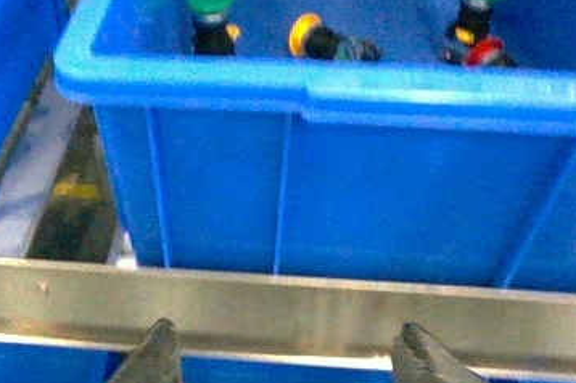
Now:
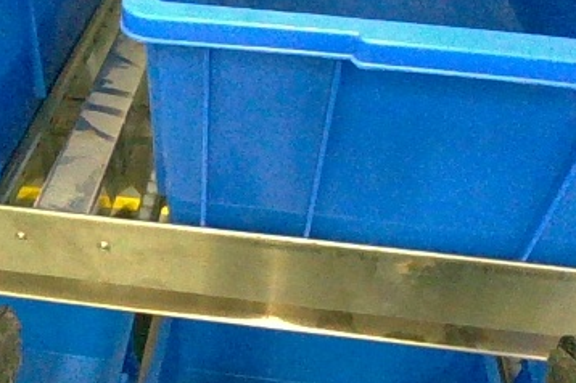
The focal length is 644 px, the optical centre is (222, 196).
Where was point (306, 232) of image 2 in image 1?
[274, 270]
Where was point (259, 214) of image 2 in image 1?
[224, 255]
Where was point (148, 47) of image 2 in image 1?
[87, 102]
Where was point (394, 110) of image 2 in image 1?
[353, 152]
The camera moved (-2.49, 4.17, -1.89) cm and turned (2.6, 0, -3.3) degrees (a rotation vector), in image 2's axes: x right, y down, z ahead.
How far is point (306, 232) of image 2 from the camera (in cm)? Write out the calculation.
Match in image 1: (274, 270)
Lens distortion: small
Corrected for the turn = (274, 270) rotated by (-2.6, 0, 3.3) degrees = (269, 303)
Parallax in y = 303 - 232 = 71 px
Pixels from centre = 303 - 196 = 107 px
Depth = (focal length × move down - pixels from centre × move ahead) / parallax = (644 × 4.17 - 107 × (-1.89)) / 71 = (2685.48 - (-202.23)) / 71 = 2887.71 / 71 = 40.7 cm
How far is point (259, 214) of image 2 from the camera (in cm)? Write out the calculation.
Match in image 1: (224, 255)
Lens distortion: small
Corrected for the turn = (224, 255) rotated by (-2.6, 0, 3.3) degrees = (220, 285)
Parallax in y = 285 - 214 = 71 px
Pixels from centre = 285 - 196 = 89 px
Depth = (focal length × move down - pixels from centre × move ahead) / parallax = (644 × 4.17 - 89 × (-1.89)) / 71 = (2685.48 - (-168.21)) / 71 = 2853.69 / 71 = 40.2 cm
